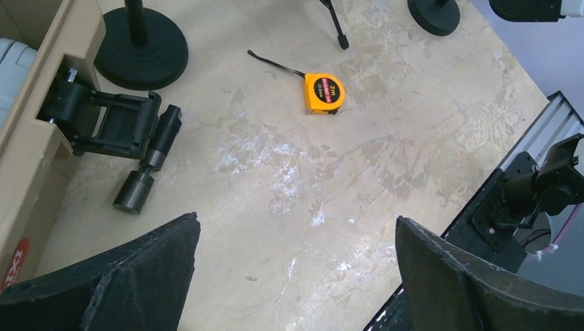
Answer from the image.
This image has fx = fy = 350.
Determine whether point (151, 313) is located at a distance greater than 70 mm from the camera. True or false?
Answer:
true
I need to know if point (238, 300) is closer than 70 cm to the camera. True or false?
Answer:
true
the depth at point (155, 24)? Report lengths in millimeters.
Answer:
438 mm
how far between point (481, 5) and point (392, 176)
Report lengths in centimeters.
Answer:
45.5 cm
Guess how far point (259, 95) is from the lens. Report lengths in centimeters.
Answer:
46.9 cm
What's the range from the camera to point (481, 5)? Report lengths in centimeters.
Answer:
67.2 cm
